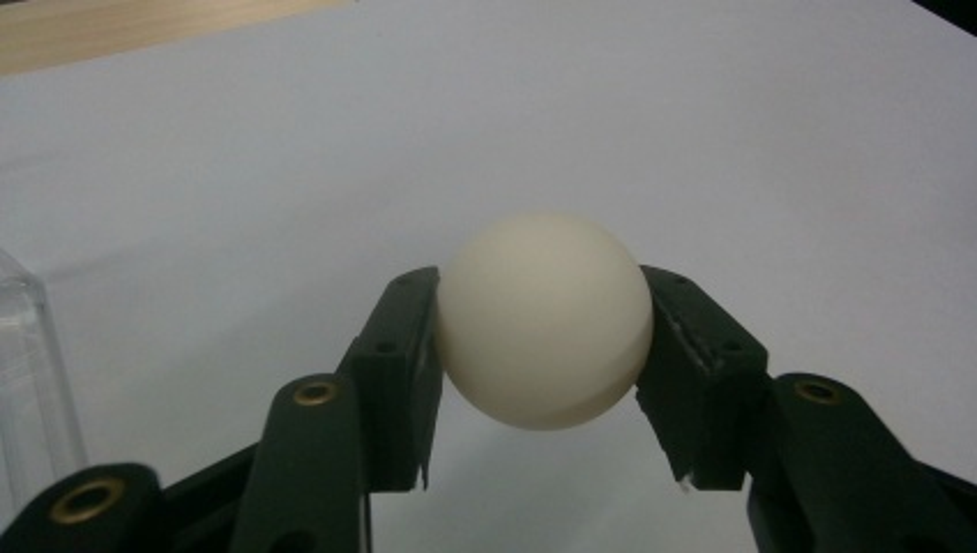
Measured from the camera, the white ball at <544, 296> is 7.0cm away.
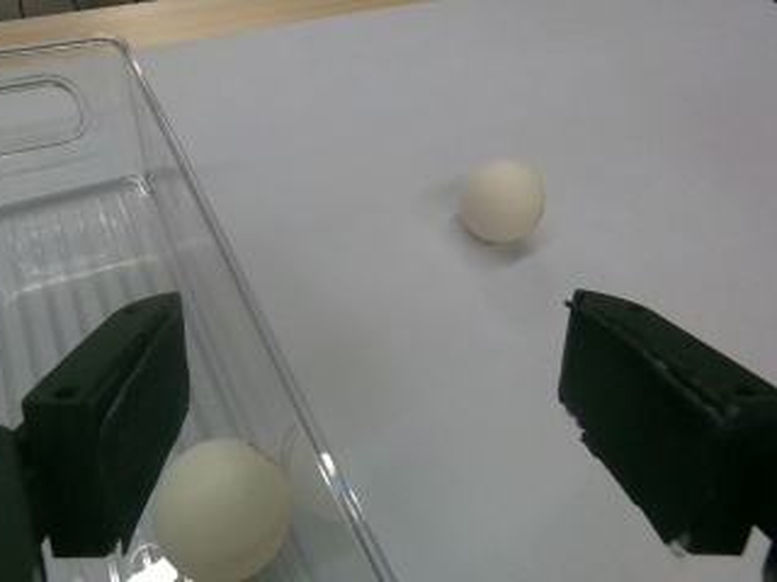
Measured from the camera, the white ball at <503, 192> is 24.0cm away.
